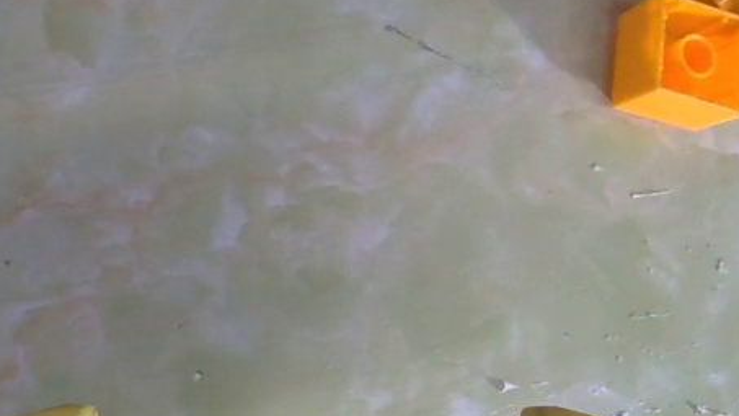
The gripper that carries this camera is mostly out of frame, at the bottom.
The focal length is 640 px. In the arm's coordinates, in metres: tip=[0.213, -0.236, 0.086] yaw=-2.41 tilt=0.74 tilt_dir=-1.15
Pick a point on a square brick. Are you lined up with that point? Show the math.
Square brick: pixel (681, 56)
Going straight down, the gripper lands at: (233, 365)
Offset right in the picture ~ 0.127 m
Offset up in the picture ~ 0.089 m
Picture right, in the arm's axes = (cos(yaw), sin(yaw)) = (cos(-2.41), sin(-2.41)) = (-0.744, -0.668)
Picture up, in the arm's axes = (-sin(yaw), cos(yaw)) = (0.668, -0.744)
Move = offset right * picture right + offset up * picture up = 0.127 * (-0.744, -0.668) + 0.089 * (0.668, -0.744) = (-0.035, -0.151) m
New position = tip + move = (0.213, -0.236) + (-0.035, -0.151) = (0.178, -0.387) m
Length of the move = sqrt((-0.035)**2 + (-0.151)**2) = 0.155 m
Lined up (within 0.02 m)? 0.155 >= 0.02, so no
